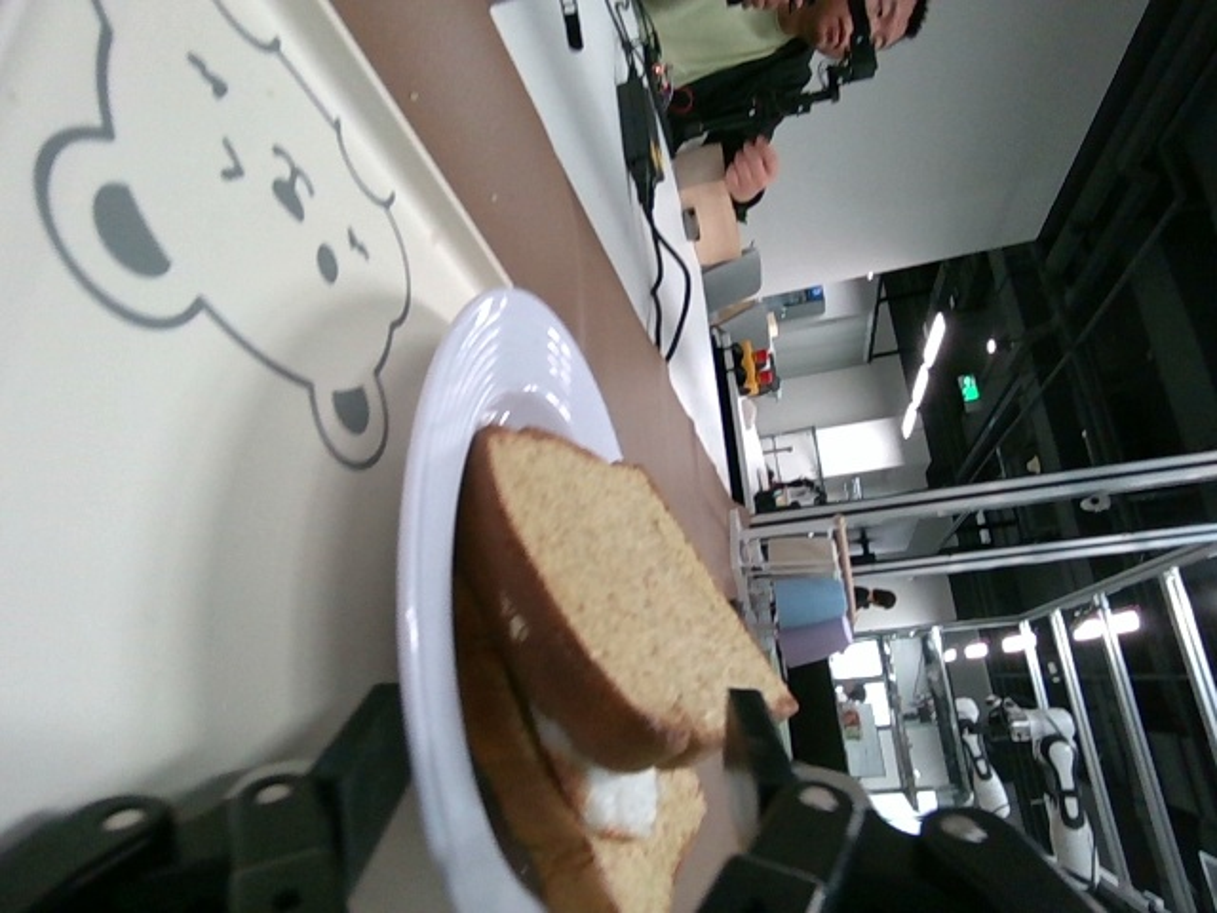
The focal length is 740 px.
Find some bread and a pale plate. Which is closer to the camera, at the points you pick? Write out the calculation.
Bread: at (622, 641), depth ≈ 19.4 cm
Pale plate: at (508, 366), depth ≈ 23.4 cm
Compare the depths: 19.4 < 23.4
Answer: bread
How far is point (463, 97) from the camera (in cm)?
31.6
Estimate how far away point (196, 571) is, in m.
0.137
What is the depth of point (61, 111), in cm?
12.5
